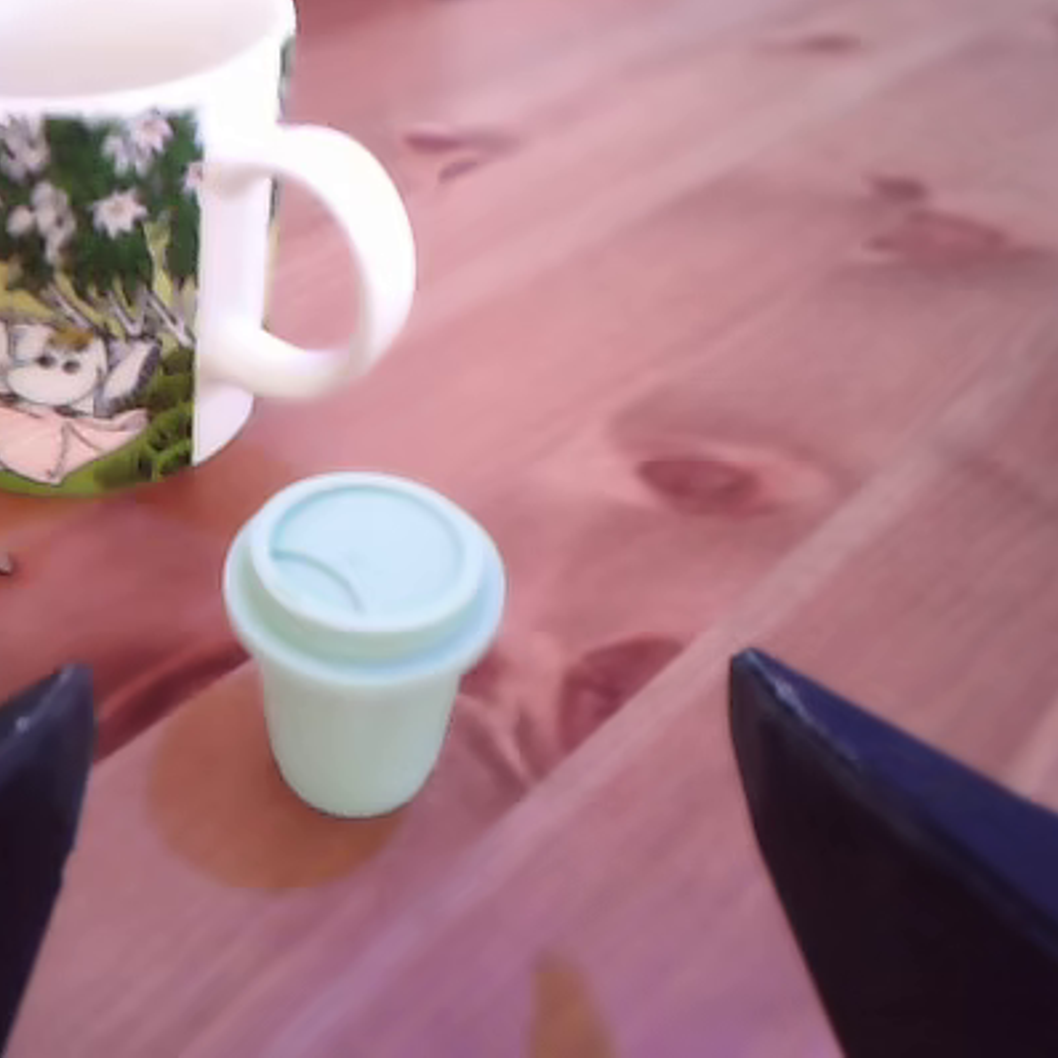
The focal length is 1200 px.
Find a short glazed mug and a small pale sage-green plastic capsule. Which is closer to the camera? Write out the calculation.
Short glazed mug: at (62, 209), depth ≈ 17.9 cm
Small pale sage-green plastic capsule: at (363, 678), depth ≈ 14.3 cm
Depths: 14.3 < 17.9
Answer: small pale sage-green plastic capsule
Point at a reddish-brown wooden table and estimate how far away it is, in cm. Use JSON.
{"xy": [883, 313], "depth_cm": 28.3}
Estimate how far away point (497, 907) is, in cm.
16.3
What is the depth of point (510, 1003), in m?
0.153
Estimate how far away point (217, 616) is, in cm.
20.1
